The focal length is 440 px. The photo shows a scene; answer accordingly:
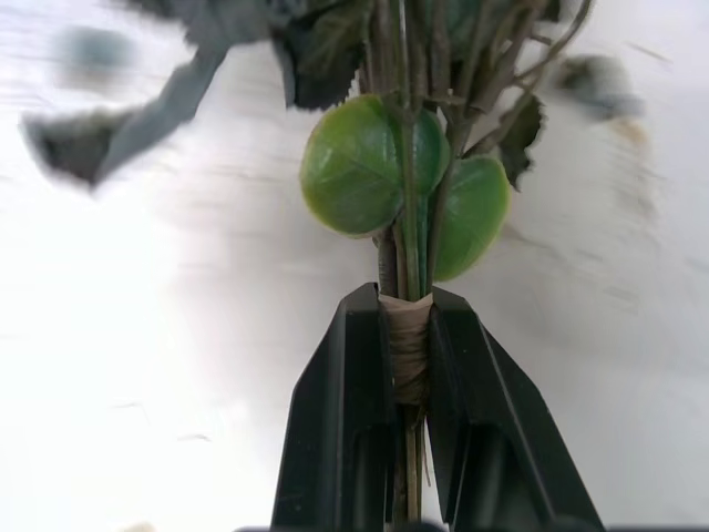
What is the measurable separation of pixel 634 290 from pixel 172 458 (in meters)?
0.145

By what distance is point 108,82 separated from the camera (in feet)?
0.474

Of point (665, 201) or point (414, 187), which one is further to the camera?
point (665, 201)

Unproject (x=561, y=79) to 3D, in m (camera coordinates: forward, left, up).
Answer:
(0.130, -0.062, 0.057)

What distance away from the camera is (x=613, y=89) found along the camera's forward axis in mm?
129

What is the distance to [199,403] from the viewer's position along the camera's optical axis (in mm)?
131

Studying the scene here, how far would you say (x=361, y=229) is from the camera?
0.285ft

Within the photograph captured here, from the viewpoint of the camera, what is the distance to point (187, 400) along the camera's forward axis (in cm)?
13.1

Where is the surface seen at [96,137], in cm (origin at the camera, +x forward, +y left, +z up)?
(14.3, 8.5, 4.3)

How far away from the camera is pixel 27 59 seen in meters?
0.148

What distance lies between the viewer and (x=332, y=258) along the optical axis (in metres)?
0.130

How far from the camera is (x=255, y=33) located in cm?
11.0

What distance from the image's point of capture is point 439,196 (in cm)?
8.4

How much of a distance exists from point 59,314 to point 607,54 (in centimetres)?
18.7

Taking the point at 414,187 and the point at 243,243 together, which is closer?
the point at 414,187

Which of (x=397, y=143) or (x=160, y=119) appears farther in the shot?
(x=160, y=119)

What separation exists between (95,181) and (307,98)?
0.091m

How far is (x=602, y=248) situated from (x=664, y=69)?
5.7cm

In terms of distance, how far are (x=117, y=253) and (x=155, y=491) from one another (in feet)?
0.242

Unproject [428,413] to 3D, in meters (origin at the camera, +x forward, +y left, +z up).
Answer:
(0.082, -0.014, -0.027)

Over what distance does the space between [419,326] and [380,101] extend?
0.142 ft
